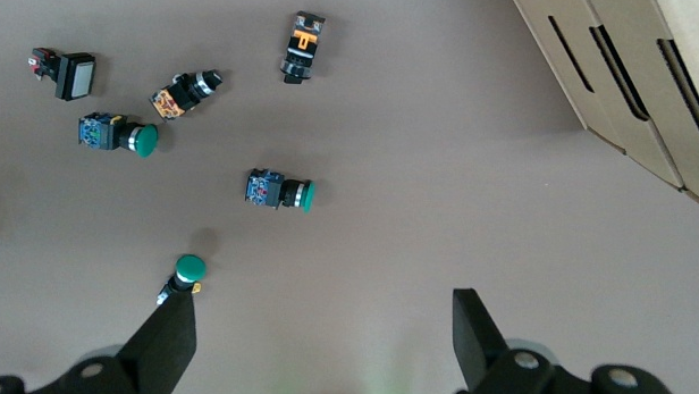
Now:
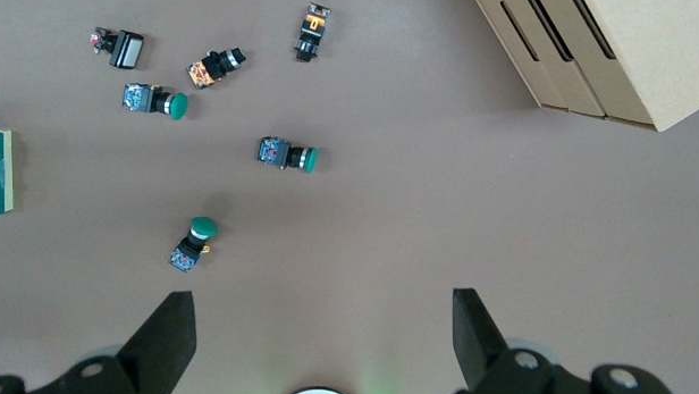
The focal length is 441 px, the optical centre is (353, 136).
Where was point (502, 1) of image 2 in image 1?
[551, 16]
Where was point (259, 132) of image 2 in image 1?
[244, 163]
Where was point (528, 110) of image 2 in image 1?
[569, 133]
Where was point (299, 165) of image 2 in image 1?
[294, 204]
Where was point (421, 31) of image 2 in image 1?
[441, 40]
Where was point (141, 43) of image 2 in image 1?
[92, 67]
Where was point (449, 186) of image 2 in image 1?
[470, 218]
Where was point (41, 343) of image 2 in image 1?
[35, 373]
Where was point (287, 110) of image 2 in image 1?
[277, 139]
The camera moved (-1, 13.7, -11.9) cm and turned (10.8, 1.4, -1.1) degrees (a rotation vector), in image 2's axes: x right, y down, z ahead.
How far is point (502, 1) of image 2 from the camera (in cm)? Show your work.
In image 1: (551, 16)
Lens distortion: small
With the camera's turn undone = (551, 16) rotated by (-10.8, -1.4, 1.1) degrees = (534, 106)
Disparity in y = 106 − 1 = 105 px
Pixels from centre = 106 − 136 = -30 px
Depth = (focal length × move down − pixels from centre × move ahead) / disparity = (441 × 13.7 − (-30) × (-11.9)) / 105 = (6041.7 − 357) / 105 = 5684.7 / 105 = 54.1 cm
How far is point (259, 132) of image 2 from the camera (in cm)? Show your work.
In image 1: (244, 163)
Lens distortion: small
With the camera's turn undone = (244, 163) rotated by (-10.8, -1.4, 1.1) degrees = (228, 247)
Disparity in y = 247 − 132 = 115 px
Pixels from centre = 247 − 136 = 111 px
Depth = (focal length × move down − pixels from centre × move ahead) / disparity = (441 × 13.7 − 111 × (-11.9)) / 115 = (6041.7 − (-1320.9)) / 115 = 7362.6 / 115 = 64.0 cm
